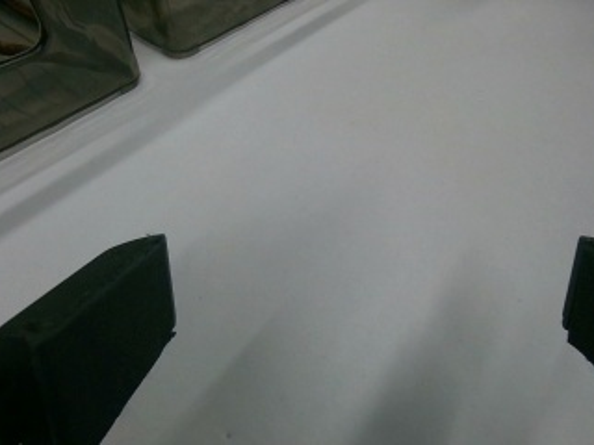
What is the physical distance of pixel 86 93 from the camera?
176mm

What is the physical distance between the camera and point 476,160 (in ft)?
0.585

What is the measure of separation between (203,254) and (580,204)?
159mm

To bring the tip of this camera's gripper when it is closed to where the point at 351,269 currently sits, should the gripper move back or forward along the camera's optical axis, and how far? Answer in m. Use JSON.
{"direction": "forward", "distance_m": 0.030}

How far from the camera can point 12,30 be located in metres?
0.210

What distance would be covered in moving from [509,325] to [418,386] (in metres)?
0.041

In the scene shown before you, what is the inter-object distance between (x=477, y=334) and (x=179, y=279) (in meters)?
0.102

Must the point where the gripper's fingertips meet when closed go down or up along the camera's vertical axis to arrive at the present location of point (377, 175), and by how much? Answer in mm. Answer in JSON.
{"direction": "up", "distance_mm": 28}

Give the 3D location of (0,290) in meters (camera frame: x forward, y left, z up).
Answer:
(0.134, 0.092, -0.021)

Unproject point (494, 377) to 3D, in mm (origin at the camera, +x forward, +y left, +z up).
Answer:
(122, -63, -49)

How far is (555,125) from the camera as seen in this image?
0.644 feet

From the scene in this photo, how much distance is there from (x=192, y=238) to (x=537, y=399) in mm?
126

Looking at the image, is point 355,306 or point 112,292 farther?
point 355,306

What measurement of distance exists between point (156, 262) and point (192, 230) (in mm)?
68

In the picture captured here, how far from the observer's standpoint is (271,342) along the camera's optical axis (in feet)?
0.416

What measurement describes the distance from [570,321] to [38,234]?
0.528 feet

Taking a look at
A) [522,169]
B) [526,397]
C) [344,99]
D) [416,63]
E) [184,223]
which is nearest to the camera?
[526,397]

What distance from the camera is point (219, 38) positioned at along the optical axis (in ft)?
0.716

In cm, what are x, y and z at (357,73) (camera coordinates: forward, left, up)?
(21.2, -3.2, 7.9)

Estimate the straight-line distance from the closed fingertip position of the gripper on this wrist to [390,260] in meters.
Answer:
0.037

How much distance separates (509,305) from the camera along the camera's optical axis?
0.449ft

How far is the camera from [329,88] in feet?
0.665

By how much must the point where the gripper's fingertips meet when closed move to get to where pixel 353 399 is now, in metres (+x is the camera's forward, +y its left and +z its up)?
(0.005, 0.003, -0.045)

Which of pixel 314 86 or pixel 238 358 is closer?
pixel 238 358

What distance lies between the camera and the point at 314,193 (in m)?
0.162

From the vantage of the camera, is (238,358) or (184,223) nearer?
(238,358)

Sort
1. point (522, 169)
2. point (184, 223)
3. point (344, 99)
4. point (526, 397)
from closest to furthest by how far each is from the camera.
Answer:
point (526, 397), point (184, 223), point (522, 169), point (344, 99)
